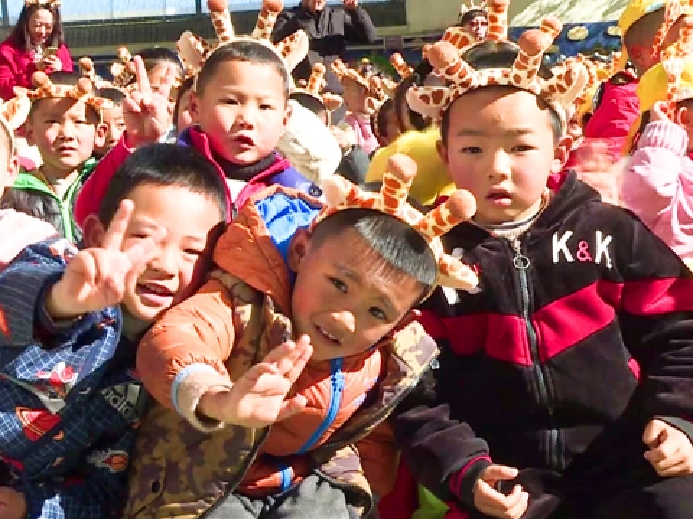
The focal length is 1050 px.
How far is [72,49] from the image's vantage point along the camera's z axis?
1643cm

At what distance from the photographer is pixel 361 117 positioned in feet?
23.3

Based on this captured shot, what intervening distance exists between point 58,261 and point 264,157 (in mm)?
720

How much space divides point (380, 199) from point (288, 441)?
0.53 meters

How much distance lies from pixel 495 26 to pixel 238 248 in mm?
932

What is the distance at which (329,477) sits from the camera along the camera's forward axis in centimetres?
217

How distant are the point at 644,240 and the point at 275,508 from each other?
996 millimetres

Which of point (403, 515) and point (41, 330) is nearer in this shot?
point (41, 330)

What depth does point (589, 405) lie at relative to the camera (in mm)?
2313

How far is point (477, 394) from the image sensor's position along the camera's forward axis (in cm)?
237

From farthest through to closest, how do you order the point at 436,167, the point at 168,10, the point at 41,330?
the point at 168,10
the point at 436,167
the point at 41,330

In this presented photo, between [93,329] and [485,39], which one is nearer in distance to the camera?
[93,329]

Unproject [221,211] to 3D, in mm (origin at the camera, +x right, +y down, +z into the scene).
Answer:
(-258, -100, 2172)

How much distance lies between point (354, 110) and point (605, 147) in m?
4.14

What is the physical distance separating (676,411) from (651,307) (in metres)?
0.23

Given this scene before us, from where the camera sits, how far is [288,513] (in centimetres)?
210

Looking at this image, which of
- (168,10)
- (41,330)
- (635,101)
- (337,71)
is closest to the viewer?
(41,330)

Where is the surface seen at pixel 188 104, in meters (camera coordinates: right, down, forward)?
(-0.44, -0.44, 2.94)

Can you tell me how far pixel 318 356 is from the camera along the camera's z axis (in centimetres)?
202

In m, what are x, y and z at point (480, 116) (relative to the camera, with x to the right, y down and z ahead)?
(0.29, -0.31, 2.26)

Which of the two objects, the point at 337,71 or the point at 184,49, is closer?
the point at 184,49

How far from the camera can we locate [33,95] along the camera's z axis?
402cm

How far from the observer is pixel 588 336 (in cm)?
231
